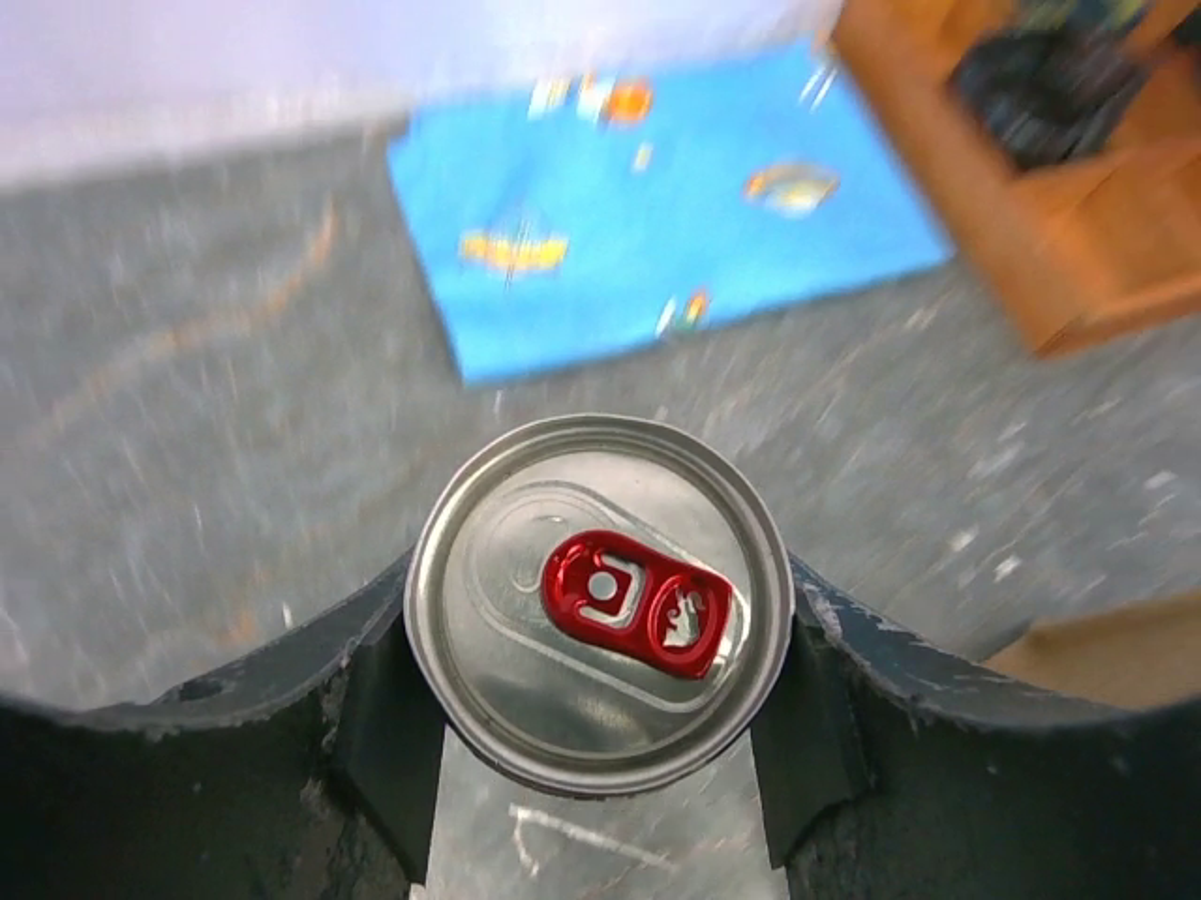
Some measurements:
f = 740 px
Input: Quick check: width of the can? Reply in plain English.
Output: The can: about 5.0 centimeters.
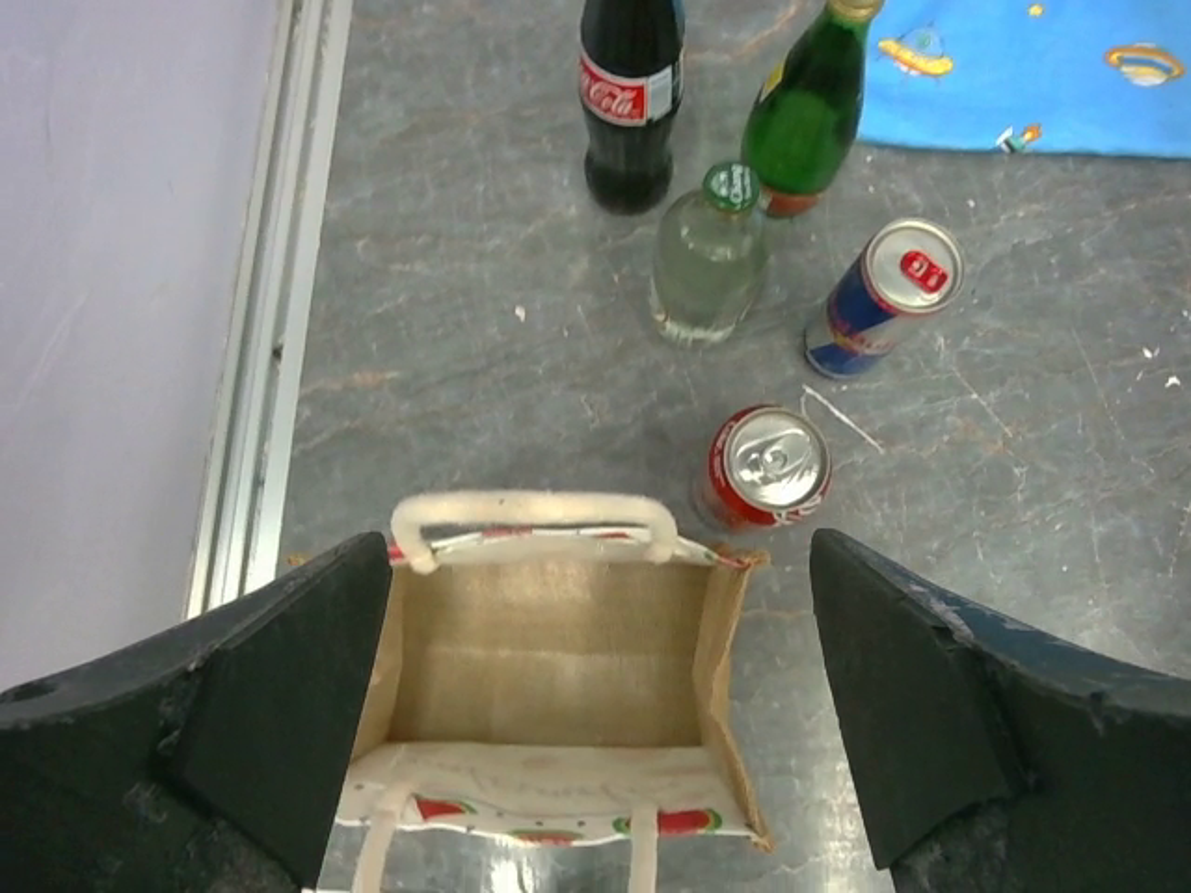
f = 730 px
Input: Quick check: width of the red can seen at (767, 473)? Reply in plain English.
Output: The red can seen at (767, 473): about 6.4 centimeters.
